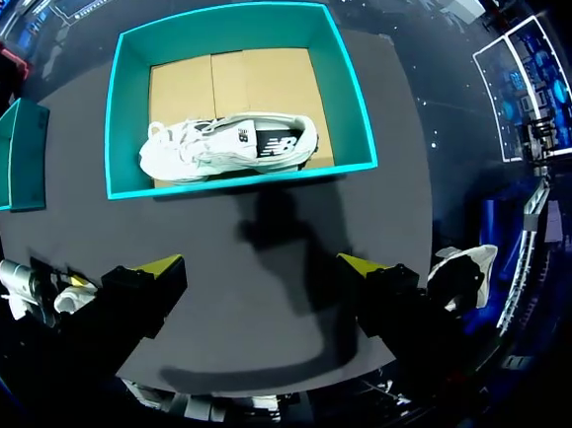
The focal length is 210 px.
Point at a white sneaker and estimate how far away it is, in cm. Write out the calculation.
Pixel: (227, 145)
Endpoints: (225, 117), (231, 172)
Size in pixels = √((231 - 225)² + (172 - 117)²) = 55 px
True size ≈ 7.8 cm
Depth = focal length × true size / size in pixels = 210 × 7.8 / 55 = 29.8 cm
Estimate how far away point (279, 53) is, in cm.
38.5
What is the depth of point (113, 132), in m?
0.25
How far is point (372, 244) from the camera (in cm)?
38.5
